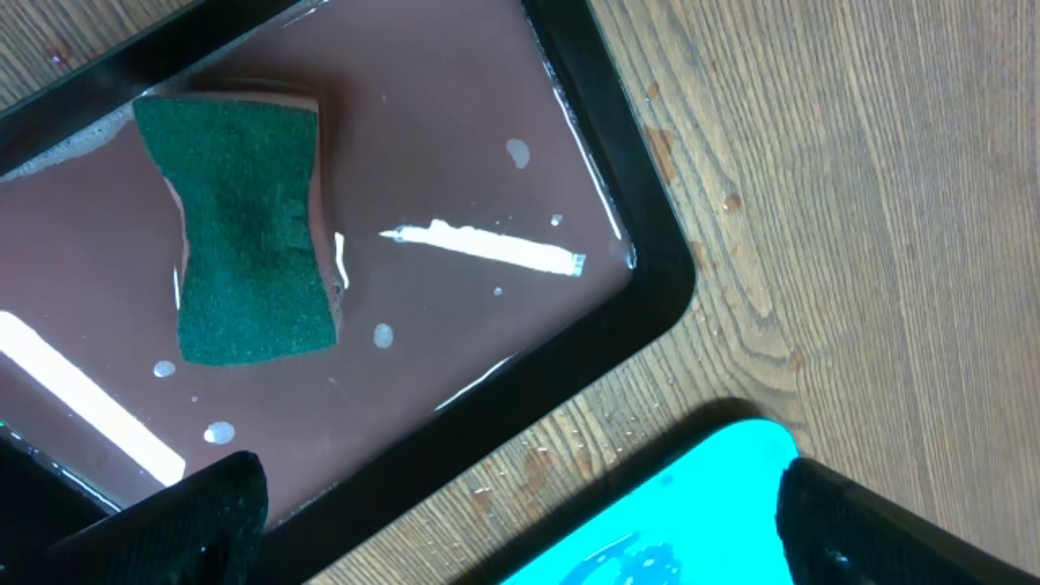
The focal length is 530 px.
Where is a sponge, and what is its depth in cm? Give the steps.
Location: (233, 147)
Edge pixels: (224, 99), (247, 363)
Size in the image = sqrt((247 - 224)^2 + (363 - 99)^2) = 265 px
Physical size ≈ 9.0 cm
Depth = focal length * physical size / size in the image = 530 * 9.0 / 265 = 18.0 cm
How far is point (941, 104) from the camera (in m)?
0.293
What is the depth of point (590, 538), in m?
0.312
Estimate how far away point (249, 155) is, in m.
0.170
